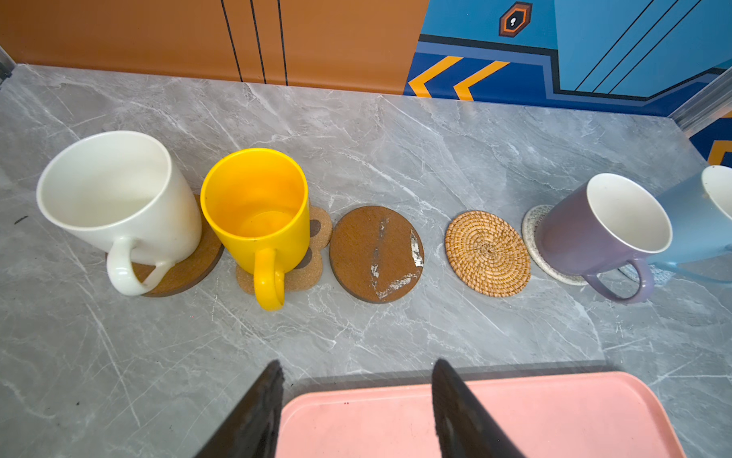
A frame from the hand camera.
How far away does the spot at pixel (385, 36) sit from the point where this was shot, in cm? Round it. Digits only.
40

Estimate how far from the lens the spot at pixel (225, 260) is. Give it in cm. Round it. Digits only.
29

distance from camera to the spot at pixel (456, 148), in cm? Round it. Digits only.
42

Range to the spot at pixel (180, 385), in cm? Round it. Digits only.
24

Using depth, how far is the spot at pixel (385, 36) from the spot at pixel (396, 136), in cm? Round it. Digits only.
14

What is the distance between the camera and the spot at pixel (396, 136), in cm? Round it. Digits only.
41

What depth does the camera see the spot at pixel (384, 450) at, in cm? Round it. Digits only.
24

Tell me the distance from the viewpoint to the spot at pixel (392, 6). Give it in cm. Round it. Digits only.
37

